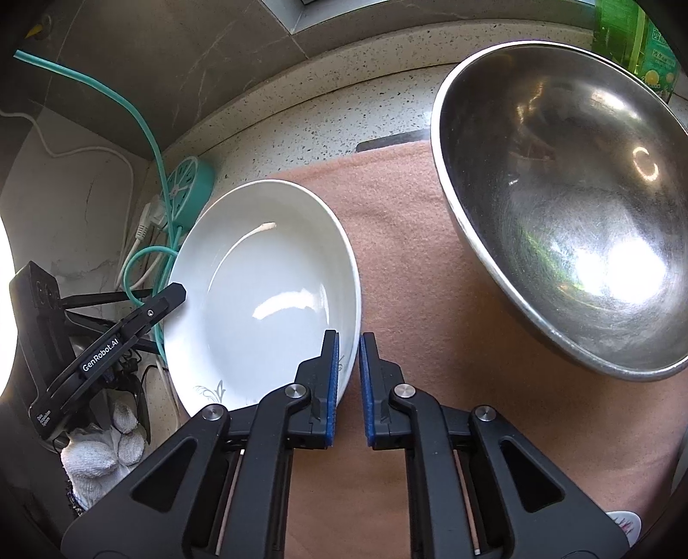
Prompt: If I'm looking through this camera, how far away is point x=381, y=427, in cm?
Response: 6.7 centimetres, roughly.

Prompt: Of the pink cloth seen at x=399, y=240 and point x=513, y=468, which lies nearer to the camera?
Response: Point x=513, y=468.

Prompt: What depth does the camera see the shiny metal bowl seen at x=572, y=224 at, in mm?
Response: I'd say 99 millimetres.

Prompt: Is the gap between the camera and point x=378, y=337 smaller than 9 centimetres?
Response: No.

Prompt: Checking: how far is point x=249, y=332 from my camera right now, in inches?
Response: It's about 6.6 inches away.

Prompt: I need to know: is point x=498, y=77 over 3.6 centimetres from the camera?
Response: Yes.

